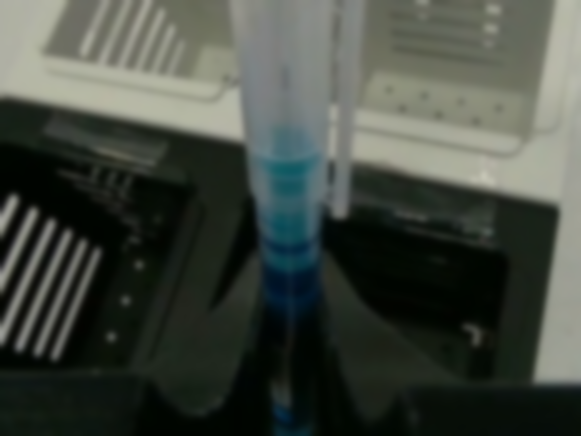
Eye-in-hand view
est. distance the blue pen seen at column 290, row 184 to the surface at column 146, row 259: 20.4 cm.
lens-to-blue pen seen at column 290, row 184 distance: 10.5 cm.
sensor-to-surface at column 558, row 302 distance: 28.8 cm.
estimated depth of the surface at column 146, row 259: 29.6 cm.
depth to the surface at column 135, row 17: 26.6 cm.
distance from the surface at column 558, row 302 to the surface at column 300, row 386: 19.5 cm.
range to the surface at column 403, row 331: 26.0 cm.
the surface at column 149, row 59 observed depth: 28.7 cm.
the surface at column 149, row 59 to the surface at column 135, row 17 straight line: 2.4 cm.
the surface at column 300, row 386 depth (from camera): 13.2 cm.
